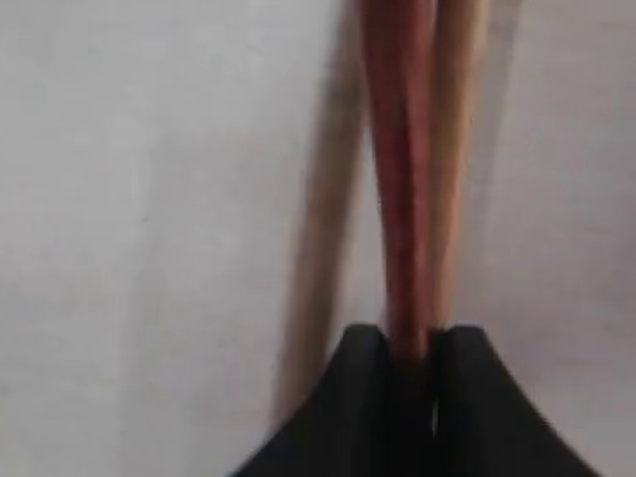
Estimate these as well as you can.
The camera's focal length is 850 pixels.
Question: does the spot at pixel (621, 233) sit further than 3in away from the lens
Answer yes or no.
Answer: yes

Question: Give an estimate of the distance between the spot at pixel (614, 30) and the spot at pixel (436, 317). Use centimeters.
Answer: 4.8cm

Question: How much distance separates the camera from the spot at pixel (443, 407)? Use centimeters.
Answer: 9.5cm

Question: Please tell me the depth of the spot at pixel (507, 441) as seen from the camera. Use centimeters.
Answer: 8.5cm

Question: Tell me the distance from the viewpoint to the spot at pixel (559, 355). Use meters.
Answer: 0.128m

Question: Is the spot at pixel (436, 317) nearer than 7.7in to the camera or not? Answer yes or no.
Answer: yes

